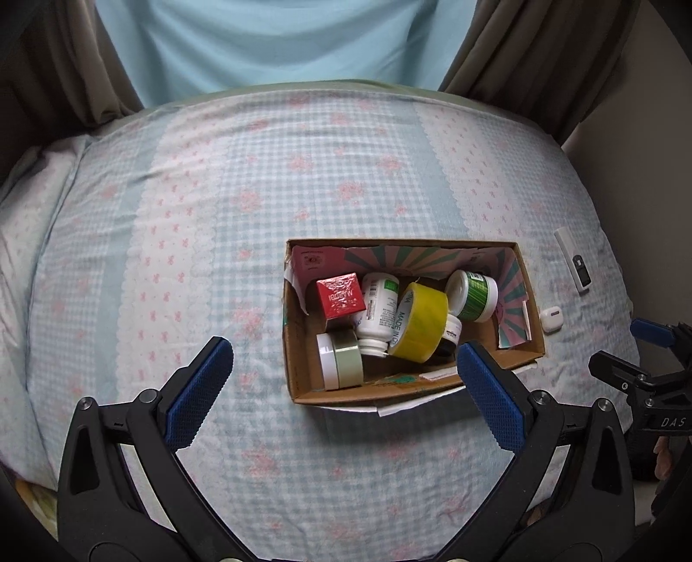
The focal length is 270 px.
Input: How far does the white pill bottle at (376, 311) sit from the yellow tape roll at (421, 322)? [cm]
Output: It's about 6.3 centimetres.
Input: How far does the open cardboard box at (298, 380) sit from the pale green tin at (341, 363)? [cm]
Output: It's about 5.0 centimetres.
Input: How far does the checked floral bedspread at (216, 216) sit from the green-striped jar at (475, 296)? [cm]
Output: It's about 40.9 centimetres.
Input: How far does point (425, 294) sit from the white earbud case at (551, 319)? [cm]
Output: It's about 31.0 centimetres.
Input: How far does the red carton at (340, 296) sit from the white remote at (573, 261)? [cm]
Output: It's about 53.9 centimetres.
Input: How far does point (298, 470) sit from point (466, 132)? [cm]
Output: It's about 76.6 centimetres.
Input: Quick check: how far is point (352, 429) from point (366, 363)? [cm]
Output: 9.3 centimetres or so.
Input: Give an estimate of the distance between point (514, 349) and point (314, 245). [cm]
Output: They're about 31.6 centimetres apart.
